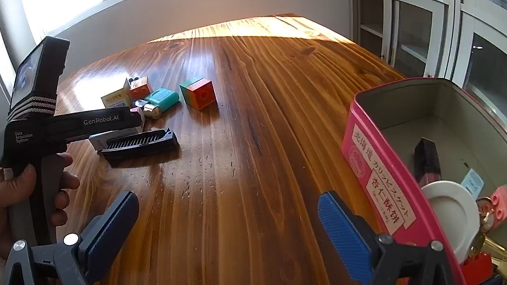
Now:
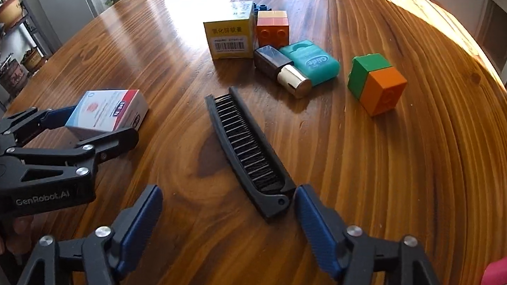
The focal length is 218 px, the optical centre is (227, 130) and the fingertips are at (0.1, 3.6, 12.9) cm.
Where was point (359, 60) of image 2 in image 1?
[182, 84]
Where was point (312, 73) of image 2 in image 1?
[160, 103]
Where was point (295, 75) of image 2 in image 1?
[149, 108]
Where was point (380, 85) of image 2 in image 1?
[191, 91]
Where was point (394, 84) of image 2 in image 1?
[200, 86]
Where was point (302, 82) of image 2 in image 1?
[153, 109]
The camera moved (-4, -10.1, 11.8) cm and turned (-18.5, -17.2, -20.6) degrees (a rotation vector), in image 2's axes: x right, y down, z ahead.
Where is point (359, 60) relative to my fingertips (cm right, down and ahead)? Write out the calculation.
Match in image 1: (182, 84)
Lens distortion: too large to triangulate
Depth ≈ 13.9 cm
Right of the camera ≈ 10.2 cm
Down from the camera ≈ -5.4 cm
Offset = (right, down, depth) - fingertips = (10.2, -5.4, 13.9) - (0.1, 3.6, 12.9) = (10.1, -9.0, 1.0) cm
Between the fingers? no
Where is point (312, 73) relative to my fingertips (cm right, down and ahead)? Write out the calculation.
Match in image 1: (160, 103)
Lens distortion: too large to triangulate
Depth ≈ 16.0 cm
Right of the camera ≈ 6.8 cm
Down from the camera ≈ -4.6 cm
Offset = (right, down, depth) - fingertips = (6.8, -4.6, 16.0) - (0.1, 3.6, 12.9) = (6.7, -8.2, 3.1) cm
Between the fingers? no
